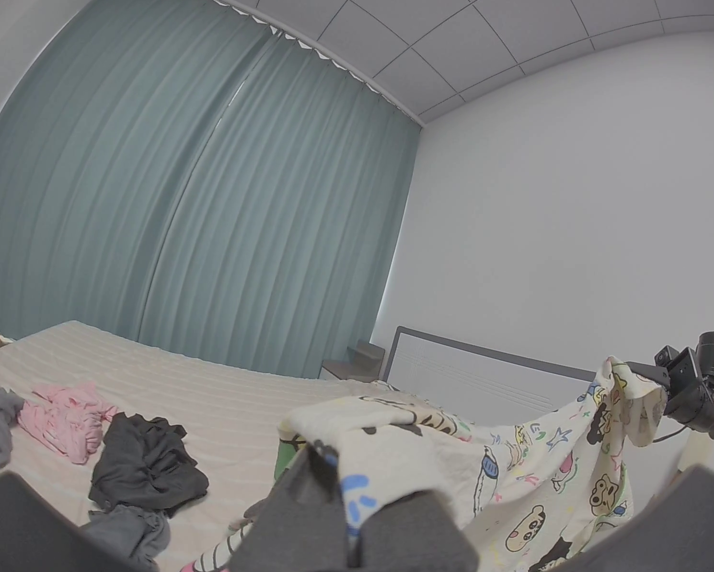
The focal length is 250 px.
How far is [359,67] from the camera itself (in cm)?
174.8

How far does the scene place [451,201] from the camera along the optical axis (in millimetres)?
1732

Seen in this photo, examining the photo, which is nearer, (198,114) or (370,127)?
(198,114)

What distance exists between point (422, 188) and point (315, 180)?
0.950m

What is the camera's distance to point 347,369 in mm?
1837

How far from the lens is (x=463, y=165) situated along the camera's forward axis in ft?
5.616

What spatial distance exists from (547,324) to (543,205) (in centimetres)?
65.3

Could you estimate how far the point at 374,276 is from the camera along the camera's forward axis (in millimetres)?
2068

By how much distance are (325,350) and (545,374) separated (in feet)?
4.818

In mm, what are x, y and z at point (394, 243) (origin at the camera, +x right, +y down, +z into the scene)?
(331, -373, 2147)

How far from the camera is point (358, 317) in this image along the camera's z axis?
79.77 inches

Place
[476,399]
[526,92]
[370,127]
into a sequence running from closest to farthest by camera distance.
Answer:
[476,399]
[526,92]
[370,127]

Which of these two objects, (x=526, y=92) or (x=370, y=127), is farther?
(x=370, y=127)

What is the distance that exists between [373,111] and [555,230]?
183.3 centimetres

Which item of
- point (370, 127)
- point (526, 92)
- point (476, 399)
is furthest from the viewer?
point (370, 127)

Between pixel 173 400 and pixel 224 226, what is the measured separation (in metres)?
1.098

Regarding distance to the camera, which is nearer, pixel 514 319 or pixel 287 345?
pixel 514 319

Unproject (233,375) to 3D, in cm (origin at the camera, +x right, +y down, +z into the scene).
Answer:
(-61.0, 44.8, 111.4)

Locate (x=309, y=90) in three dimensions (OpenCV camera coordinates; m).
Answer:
(-0.378, -1.555, 1.626)

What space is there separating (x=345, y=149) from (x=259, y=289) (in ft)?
4.214

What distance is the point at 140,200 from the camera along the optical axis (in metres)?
1.117

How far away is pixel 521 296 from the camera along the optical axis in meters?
1.137

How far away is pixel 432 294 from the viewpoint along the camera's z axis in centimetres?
164.9
